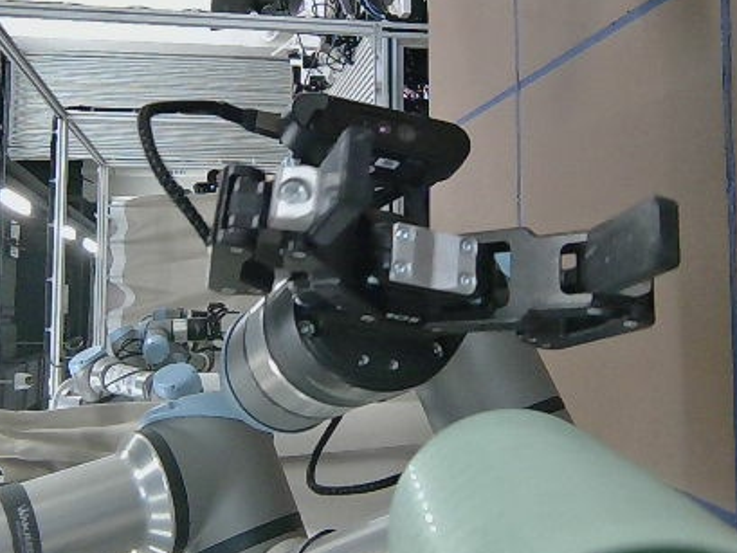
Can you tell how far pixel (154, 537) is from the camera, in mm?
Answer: 555 millimeters
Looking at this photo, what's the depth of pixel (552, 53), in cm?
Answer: 89.3 centimeters
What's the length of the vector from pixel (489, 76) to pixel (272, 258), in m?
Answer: 0.814 meters
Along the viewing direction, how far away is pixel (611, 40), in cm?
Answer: 76.2 centimeters
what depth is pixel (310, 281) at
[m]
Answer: 0.340 meters
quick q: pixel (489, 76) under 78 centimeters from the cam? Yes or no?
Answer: No
